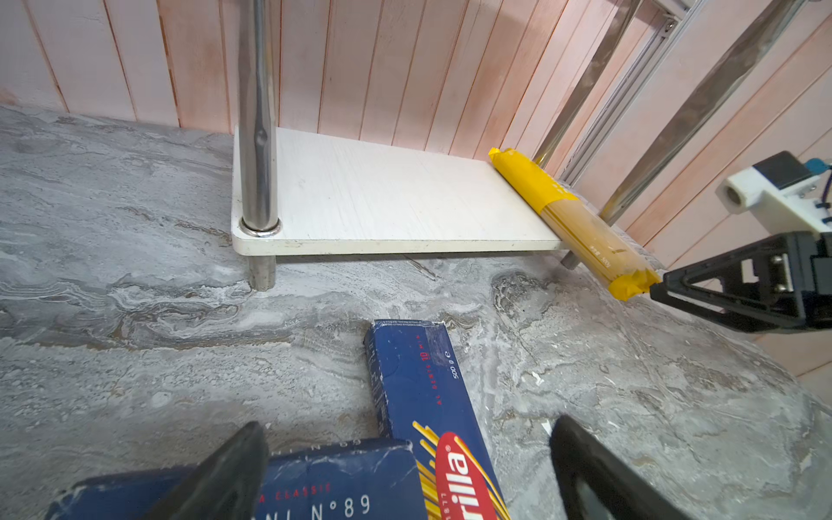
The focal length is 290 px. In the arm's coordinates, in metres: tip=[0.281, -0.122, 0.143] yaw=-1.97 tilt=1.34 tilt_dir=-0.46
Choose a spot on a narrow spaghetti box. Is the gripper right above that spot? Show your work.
Narrow spaghetti box: at (418, 387)
Spot straight below the gripper: (365, 497)
Offset right in the picture ≈ 0.037 m
Offset up in the picture ≈ 0.070 m
Picture right, in the arm's axes = (cos(yaw), sin(yaw)) = (cos(-1.97), sin(-1.97)) = (-0.389, -0.921)
Picture up, in the arm's axes = (-sin(yaw), cos(yaw)) = (0.921, -0.389)
Move = offset right · picture right + offset up · picture up = 0.037 · (-0.389, -0.921) + 0.070 · (0.921, -0.389) = (0.050, -0.061) m
Goal = tip + move = (0.281, -0.122) + (0.050, -0.061) = (0.331, -0.183) m
Distance to move = √(0.050² + (-0.061)²) = 0.079 m
Lined up (within 0.02 m)? 0.079 ≥ 0.02, so no
